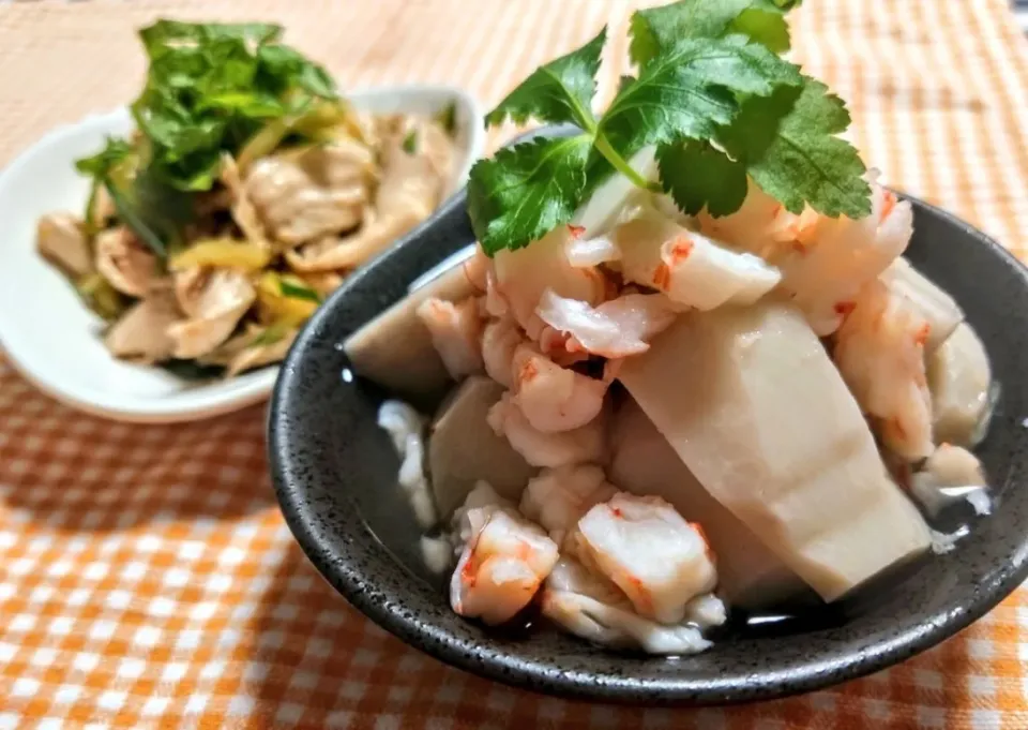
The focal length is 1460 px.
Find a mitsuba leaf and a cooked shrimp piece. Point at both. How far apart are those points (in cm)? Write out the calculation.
Mitsuba leaf: at (692, 91), depth ~ 21.4 cm
Cooked shrimp piece: at (888, 368), depth ~ 22.0 cm
Gap in the image plane ~ 5.0 cm
Depth gap = 22.0 - 21.4 = 0.6 cm
Distance = sqrt(gap in the image plane**2 + depth gap**2) = sqrt(5.0**2 + 0.6**2) = 5.0 cm
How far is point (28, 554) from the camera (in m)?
0.279
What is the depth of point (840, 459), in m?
0.211
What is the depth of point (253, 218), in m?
0.331
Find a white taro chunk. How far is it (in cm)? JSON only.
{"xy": [771, 447], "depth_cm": 20.8}
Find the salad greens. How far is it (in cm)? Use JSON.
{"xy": [201, 119], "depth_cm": 33.2}
